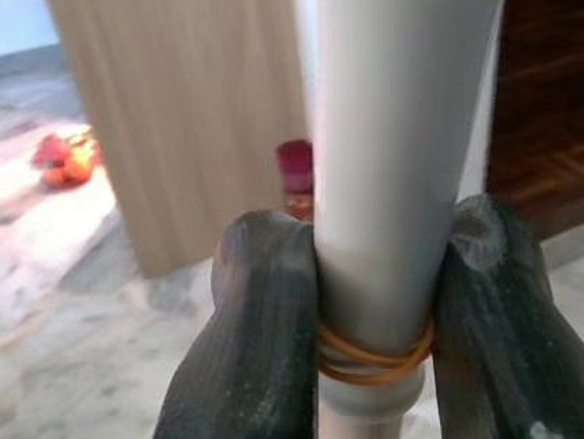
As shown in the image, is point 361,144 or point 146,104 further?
point 146,104

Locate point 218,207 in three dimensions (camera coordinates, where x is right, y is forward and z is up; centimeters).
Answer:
(-16.5, 134.0, 2.8)

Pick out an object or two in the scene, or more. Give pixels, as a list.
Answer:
- orange rubber band [369,361]

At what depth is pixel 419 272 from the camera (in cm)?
8.1

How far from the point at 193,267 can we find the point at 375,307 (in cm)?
132.9

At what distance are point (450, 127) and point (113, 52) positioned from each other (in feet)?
3.653

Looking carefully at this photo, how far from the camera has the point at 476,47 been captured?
0.216 feet

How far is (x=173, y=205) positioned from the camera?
129.4 centimetres

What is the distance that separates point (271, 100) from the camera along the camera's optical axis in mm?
1258

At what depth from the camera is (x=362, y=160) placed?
0.232ft

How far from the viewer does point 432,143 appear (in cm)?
6.9

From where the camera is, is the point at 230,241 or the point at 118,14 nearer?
the point at 230,241

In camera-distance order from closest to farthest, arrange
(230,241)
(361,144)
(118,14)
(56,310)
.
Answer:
1. (361,144)
2. (230,241)
3. (118,14)
4. (56,310)

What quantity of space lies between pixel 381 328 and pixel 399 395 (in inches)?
0.76

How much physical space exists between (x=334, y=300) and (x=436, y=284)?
16 millimetres

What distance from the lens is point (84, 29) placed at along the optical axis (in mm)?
1049

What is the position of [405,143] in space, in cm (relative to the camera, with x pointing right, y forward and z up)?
(1.4, 6.8, 0.9)

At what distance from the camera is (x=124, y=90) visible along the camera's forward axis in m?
1.127
